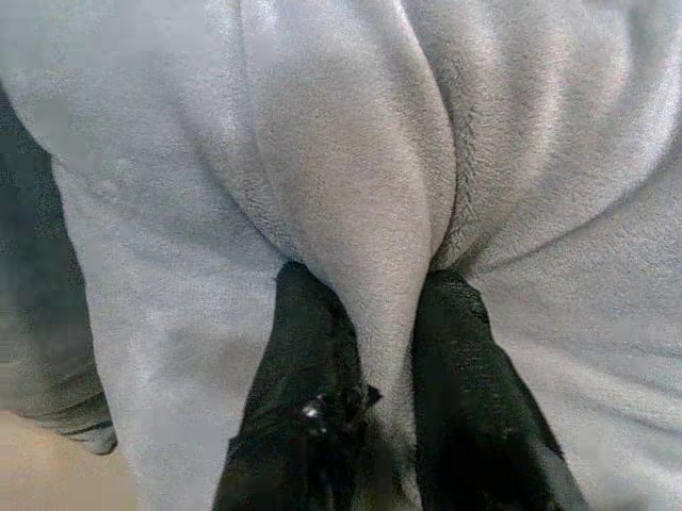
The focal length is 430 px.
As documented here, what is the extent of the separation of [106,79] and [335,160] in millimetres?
50

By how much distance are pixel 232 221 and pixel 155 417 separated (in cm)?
6.6

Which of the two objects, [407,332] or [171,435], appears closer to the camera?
[407,332]

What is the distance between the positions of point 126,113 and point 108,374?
3.47 inches

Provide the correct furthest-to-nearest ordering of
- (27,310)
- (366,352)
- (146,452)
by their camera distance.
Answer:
(27,310) > (146,452) > (366,352)

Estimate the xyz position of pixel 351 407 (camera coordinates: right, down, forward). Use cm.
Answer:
(0.1, 2.2, 6.2)

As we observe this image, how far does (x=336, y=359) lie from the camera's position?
0.063m

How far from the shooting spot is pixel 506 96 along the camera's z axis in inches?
2.87

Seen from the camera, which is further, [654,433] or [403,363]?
[654,433]

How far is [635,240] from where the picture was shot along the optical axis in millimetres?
85

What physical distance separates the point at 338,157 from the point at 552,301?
60 millimetres

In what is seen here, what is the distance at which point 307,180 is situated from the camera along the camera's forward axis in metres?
0.070

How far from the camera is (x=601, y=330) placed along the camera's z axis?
0.096 metres

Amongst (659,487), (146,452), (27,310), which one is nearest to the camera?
(659,487)

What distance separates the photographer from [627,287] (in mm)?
90

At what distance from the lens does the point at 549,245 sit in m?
0.090

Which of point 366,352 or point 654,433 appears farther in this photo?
point 654,433

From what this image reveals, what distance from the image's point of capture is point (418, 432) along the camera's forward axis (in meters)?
0.068

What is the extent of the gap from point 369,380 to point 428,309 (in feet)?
0.050

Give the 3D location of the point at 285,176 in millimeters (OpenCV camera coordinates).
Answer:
(-9, -13, 72)

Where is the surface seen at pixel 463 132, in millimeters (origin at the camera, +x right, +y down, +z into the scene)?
(21, -20, 74)

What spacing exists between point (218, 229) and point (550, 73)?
0.234 ft

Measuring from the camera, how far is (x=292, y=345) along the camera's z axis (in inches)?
2.56
